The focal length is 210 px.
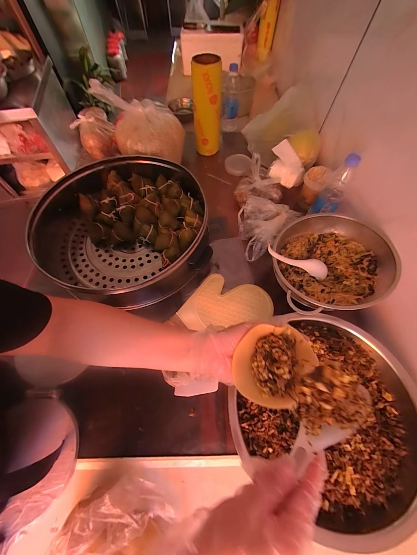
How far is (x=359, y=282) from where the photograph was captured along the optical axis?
1.538 ft

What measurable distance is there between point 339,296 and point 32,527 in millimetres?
717

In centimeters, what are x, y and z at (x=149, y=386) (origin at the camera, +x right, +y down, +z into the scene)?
(-13.1, 24.4, 46.7)

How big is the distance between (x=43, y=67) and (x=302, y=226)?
2406 millimetres

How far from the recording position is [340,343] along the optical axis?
423 mm

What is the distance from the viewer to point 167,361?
300 millimetres

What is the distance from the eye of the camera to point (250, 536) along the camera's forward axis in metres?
0.174

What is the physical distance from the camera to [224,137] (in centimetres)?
89.1

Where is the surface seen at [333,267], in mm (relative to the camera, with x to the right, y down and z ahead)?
(308, -24, 518)

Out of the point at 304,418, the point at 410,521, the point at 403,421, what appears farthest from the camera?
the point at 403,421

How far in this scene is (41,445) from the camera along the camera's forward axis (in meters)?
0.389

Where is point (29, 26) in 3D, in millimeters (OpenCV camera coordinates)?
(-1395, -1961, 1636)

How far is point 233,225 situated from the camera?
67.0 centimetres

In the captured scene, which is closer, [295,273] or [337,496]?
[337,496]

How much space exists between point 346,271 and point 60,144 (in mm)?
2521

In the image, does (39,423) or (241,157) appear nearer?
(39,423)

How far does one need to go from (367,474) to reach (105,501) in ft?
1.345

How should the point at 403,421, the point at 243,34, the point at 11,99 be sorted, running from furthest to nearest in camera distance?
the point at 11,99, the point at 243,34, the point at 403,421

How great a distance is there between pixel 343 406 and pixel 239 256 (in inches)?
17.09

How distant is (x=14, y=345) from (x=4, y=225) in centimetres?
179.6

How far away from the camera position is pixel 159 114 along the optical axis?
713 mm

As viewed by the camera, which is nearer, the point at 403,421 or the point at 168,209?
the point at 403,421

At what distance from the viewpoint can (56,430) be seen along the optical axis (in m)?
0.406
